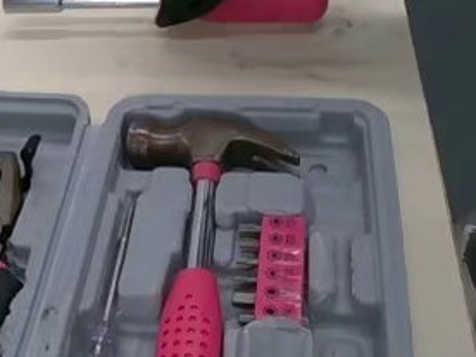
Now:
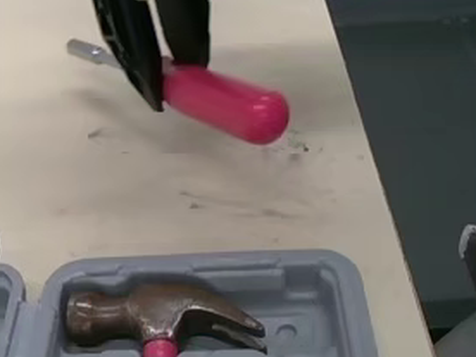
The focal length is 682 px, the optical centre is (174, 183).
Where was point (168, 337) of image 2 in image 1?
[214, 160]
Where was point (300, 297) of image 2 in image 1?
[334, 141]
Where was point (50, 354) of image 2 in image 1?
[112, 167]
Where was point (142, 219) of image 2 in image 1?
[195, 72]
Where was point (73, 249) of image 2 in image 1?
[131, 92]
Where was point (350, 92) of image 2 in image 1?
out of view
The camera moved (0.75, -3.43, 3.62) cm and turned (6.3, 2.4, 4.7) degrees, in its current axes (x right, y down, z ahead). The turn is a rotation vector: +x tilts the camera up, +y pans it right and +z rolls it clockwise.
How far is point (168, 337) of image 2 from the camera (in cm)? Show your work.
Same point in image 1: (214, 160)
Lens distortion: small
Corrected for the turn = (214, 160) rotated by (-6.3, -2.4, -4.7) degrees = (187, 233)
Disparity in y = 233 - 337 = -104 px
Pixels from centre = 233 - 183 = 50 px
Depth = (focal length × move down - pixels from centre × move ahead) / disparity = (682 × (-3.43) - 50 × 3.62) / (-104) = (-2339.26 - 181) / (-104) = -2520.26 / (-104) = 24.2 cm
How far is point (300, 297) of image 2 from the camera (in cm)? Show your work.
Same point in image 1: (334, 141)
Lens distortion: small
Corrected for the turn = (334, 141) rotated by (-6.3, -2.4, -4.7) degrees = (303, 204)
Disparity in y = 204 - 297 = -93 px
Pixels from centre = 204 - 183 = 21 px
Depth = (focal length × move down - pixels from centre × move ahead) / disparity = (682 × (-3.43) - 21 × 3.62) / (-93) = (-2339.26 - 76.02) / (-93) = -2415.28 / (-93) = 26.0 cm
